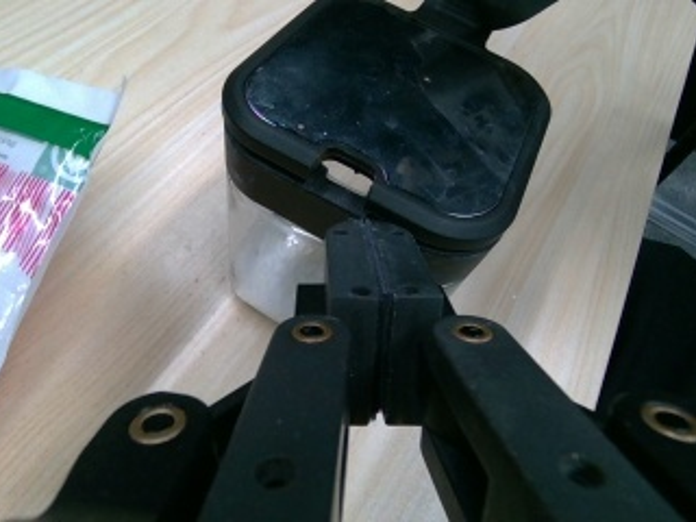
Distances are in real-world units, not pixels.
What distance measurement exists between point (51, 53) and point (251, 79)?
176 millimetres

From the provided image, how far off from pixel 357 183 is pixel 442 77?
4.6cm

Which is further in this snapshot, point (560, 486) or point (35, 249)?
point (35, 249)

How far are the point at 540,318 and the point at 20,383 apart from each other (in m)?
0.196

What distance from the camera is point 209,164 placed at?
0.209 metres

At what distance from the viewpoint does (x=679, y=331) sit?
0.297m

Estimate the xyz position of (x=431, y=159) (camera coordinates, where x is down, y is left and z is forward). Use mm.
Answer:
(-23, -19, 110)

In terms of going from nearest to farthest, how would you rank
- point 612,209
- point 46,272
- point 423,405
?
point 423,405, point 46,272, point 612,209

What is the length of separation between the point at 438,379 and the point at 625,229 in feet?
0.706

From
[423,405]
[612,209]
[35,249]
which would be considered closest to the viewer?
[423,405]

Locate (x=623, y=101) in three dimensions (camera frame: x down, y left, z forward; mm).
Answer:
(-100, -172, 300)

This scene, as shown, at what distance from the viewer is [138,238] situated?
184 mm

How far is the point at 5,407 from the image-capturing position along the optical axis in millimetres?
144

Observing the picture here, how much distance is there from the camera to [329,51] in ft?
0.404

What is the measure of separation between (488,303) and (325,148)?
12.3cm

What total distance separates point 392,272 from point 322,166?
0.035m

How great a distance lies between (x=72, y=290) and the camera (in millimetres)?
168

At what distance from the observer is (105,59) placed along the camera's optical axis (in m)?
0.229

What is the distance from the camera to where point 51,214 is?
0.125 m

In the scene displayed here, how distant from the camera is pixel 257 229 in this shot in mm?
123

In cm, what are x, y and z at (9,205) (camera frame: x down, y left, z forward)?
(-1.5, 9.2, 12.4)

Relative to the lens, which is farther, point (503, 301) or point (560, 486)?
point (503, 301)

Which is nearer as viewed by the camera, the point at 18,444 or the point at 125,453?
the point at 125,453
